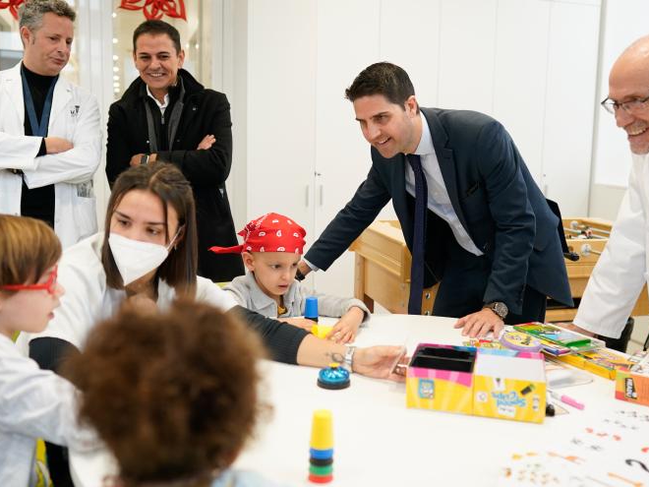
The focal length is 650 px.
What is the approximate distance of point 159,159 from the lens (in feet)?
8.54

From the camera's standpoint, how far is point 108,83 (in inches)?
165

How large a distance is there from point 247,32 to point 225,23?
36cm

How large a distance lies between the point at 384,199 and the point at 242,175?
6.81ft

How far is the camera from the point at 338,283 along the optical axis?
15.2 ft

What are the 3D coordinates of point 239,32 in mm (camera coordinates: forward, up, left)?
(4306, 1392, 563)

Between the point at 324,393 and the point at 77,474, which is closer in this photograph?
the point at 77,474

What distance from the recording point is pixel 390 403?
1.41m

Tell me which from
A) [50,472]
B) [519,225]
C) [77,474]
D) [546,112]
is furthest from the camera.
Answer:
[546,112]

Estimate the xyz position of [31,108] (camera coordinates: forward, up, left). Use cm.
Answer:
(261, 55, 119)

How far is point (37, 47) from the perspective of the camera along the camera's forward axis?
2.53 meters

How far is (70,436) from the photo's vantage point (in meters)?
1.09

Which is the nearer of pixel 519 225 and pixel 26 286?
pixel 26 286

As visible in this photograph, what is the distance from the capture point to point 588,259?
323 centimetres

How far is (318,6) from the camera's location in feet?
14.1

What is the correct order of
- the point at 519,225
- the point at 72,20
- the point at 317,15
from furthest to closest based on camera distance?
the point at 317,15
the point at 72,20
the point at 519,225

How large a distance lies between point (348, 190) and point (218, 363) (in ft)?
12.8

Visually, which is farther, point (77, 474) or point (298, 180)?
point (298, 180)

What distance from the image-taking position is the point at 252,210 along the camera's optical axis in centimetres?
433

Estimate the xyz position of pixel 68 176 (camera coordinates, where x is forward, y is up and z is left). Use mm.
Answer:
(2584, 270, 1032)

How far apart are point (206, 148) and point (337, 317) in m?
1.04

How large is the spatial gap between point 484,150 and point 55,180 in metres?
1.65

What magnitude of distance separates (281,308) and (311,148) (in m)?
2.40
